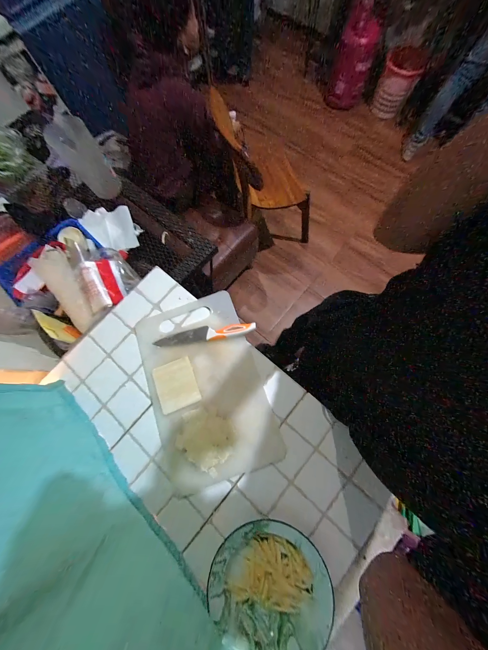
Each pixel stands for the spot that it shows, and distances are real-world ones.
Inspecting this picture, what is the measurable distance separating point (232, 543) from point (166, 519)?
13.8 centimetres

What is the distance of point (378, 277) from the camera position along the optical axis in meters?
1.536

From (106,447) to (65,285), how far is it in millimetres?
413

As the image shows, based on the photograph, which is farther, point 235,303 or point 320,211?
point 320,211

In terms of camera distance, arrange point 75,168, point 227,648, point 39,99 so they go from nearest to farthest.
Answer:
point 227,648, point 75,168, point 39,99

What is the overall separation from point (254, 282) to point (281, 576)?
137.8 centimetres

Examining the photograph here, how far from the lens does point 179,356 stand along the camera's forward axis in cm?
50.4

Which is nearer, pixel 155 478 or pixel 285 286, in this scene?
pixel 155 478

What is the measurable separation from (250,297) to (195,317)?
1011 millimetres

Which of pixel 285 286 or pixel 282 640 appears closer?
pixel 282 640

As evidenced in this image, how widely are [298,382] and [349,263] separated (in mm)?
1409

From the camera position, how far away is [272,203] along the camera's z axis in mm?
1210

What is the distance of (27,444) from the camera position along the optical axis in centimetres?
34.2

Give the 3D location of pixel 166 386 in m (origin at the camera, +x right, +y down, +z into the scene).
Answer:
(-0.177, 0.141, 0.485)

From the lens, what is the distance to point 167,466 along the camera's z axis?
43.4 centimetres

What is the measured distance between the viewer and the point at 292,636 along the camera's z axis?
1.180ft

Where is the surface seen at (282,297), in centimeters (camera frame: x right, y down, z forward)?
(27.9, -20.2, 153.5)

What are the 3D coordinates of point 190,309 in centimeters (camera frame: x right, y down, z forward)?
(-13.4, -3.8, 53.4)

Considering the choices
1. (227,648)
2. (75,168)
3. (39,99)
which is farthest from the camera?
(39,99)

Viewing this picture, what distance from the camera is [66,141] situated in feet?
2.378

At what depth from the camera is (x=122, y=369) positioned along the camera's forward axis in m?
0.507

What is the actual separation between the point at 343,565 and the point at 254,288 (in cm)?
134.2

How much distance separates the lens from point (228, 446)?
444 millimetres
